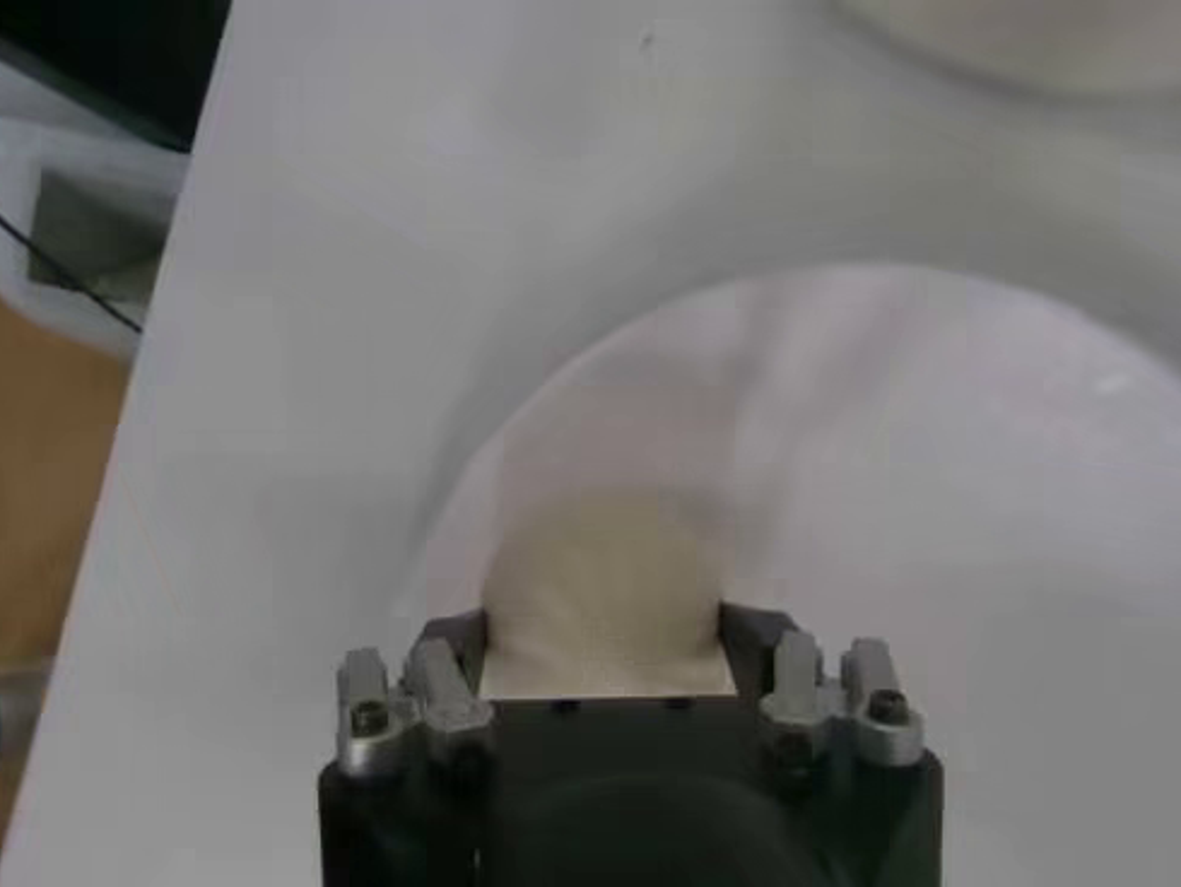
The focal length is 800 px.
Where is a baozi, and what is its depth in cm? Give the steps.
Location: (606, 591)
Opposite edges: (483, 594), (721, 594)
Apparent size = 721 - 483 = 238 px
Real size ~ 7.1 cm
Distance = focal length * real size / apparent size = 800 * 7.1 / 238 = 23.9 cm
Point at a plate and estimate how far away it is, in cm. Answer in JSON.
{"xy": [1064, 533], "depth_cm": 27.4}
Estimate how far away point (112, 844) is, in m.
0.281
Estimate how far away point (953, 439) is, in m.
0.276
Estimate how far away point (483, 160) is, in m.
0.295
